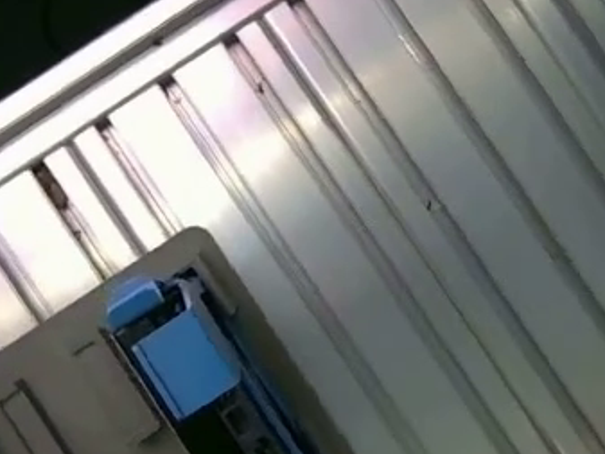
Input: Report the depth value at point (324, 377). In centimetres, please. Just the number.
Output: 36.4
Input: How much distance separates the camera from point (555, 216)? In centimetres, please. Just the number.
Output: 37.9
Input: Guess how far point (537, 286) is from the lens. In centimetres, please. Just the number.
Output: 37.6
Input: So how far away from us is point (487, 420) in this picture? In centimetres, please. Just the number.
Output: 37.1
Input: Please tell me the depth of point (586, 426) as seen from the camera. In centimetres, please. Just the number.
Output: 37.6
Input: Need depth of point (49, 128) from the camera. In centimetres, please. Just the number.
Output: 36.0
Input: Report the depth value at point (519, 27). In centimetres, please. Just the number.
Output: 38.4
